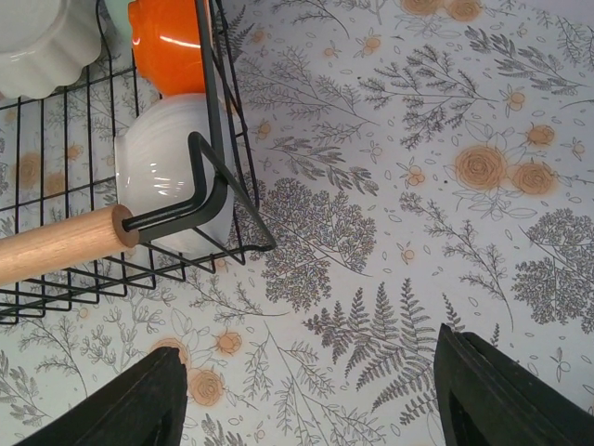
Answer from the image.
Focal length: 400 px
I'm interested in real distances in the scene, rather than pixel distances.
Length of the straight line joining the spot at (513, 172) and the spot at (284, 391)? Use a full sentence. The real-world distance between the spot at (513, 172) and the spot at (284, 391) is approximately 25.2 centimeters.
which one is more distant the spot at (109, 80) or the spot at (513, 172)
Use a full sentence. Of the spot at (109, 80) and the spot at (513, 172), the more distant from the viewpoint is the spot at (109, 80).
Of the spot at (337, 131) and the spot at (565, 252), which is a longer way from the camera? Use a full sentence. Of the spot at (337, 131) and the spot at (565, 252), the more distant from the viewpoint is the spot at (337, 131).
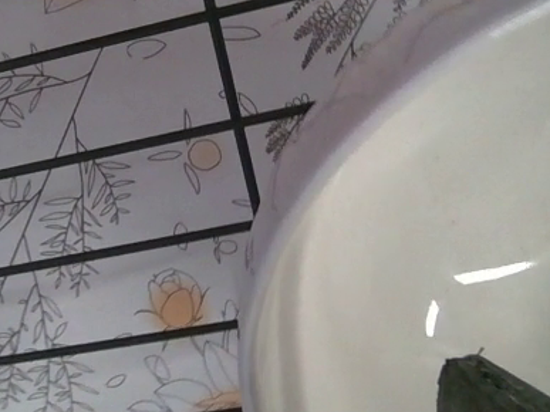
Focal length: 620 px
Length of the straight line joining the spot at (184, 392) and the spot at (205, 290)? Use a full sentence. The real-world distance between the spot at (184, 392) and the spot at (205, 290) is approximately 3.6 centimeters.
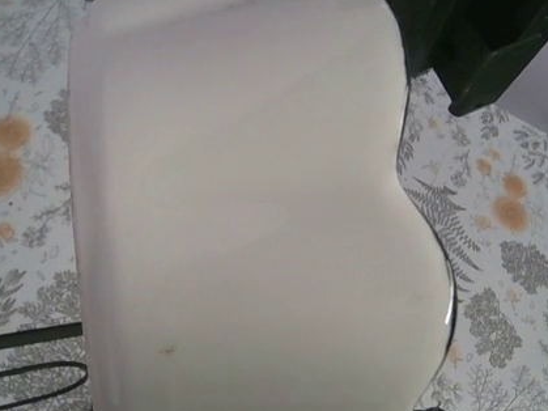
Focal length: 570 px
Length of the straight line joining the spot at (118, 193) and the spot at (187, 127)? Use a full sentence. The real-world distance between the spot at (118, 193) and the spot at (187, 127) is approximately 1.4 centimeters.
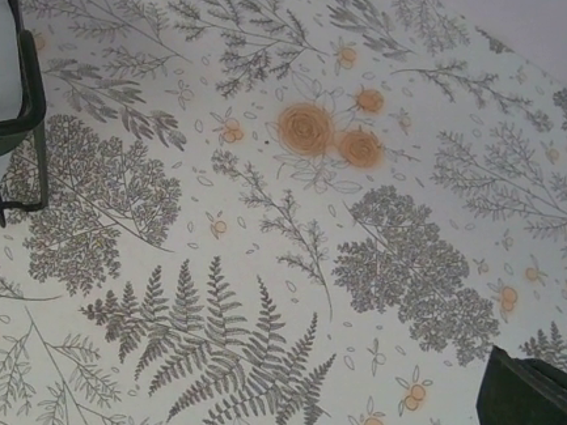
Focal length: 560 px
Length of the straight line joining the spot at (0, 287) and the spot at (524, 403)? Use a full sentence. The real-world distance between the spot at (0, 287) and the spot at (524, 403) is approximately 29.9 centimeters.
